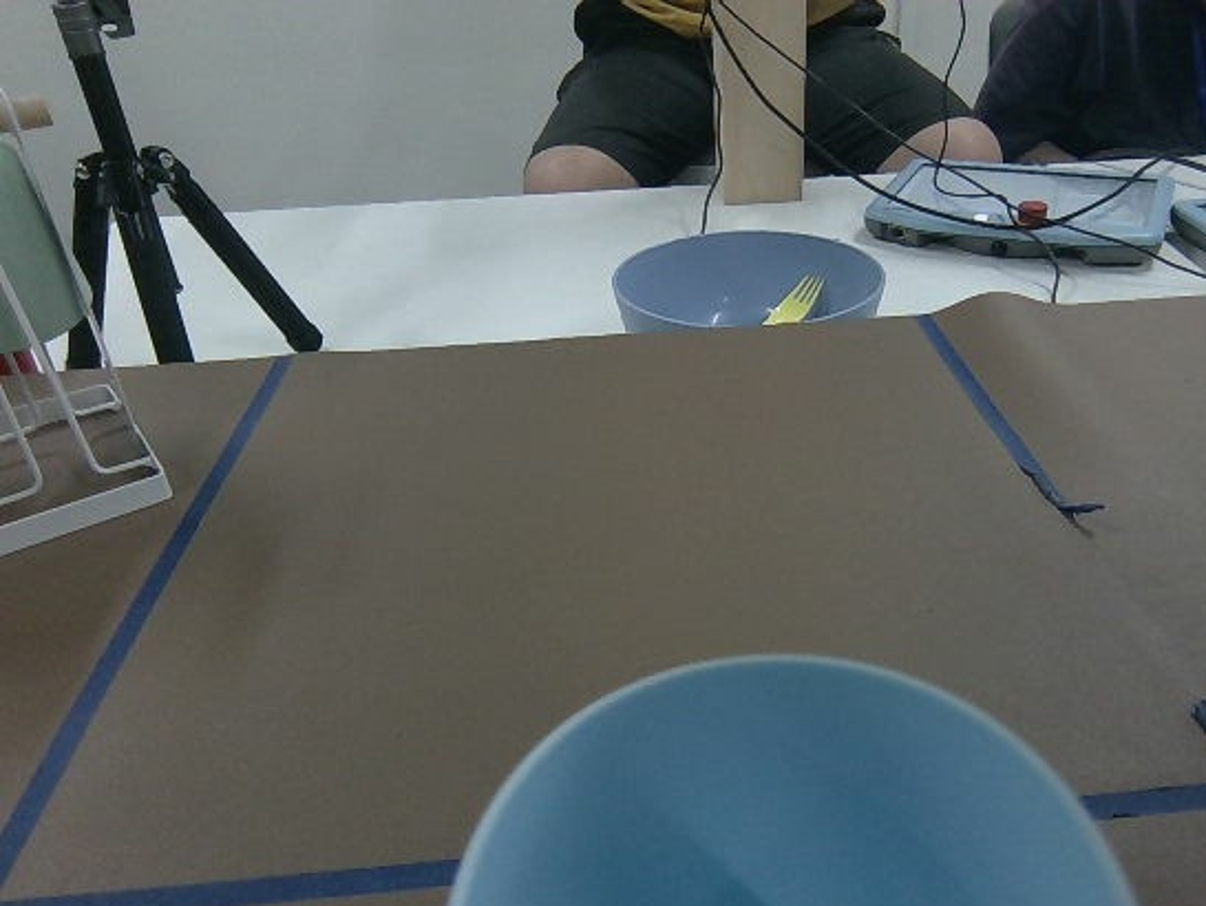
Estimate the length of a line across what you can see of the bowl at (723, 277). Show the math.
True size ≈ 19.7 cm
Opposite edges: (612, 285), (881, 271)
Size in pixels = √((881 − 612)² + (285 − 271)²) = 269 px
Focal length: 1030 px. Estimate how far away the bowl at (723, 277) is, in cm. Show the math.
Depth = focal length × true size ÷ size in pixels = 1030 × 19.7 ÷ 269 = 75.4 cm
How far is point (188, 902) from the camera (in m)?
0.31
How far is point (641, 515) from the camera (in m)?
0.48
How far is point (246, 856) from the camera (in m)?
0.32
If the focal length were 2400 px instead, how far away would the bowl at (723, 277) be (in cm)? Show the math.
Depth = focal length × true size ÷ size in pixels = 2400 × 19.7 ÷ 269 = 175.8 cm
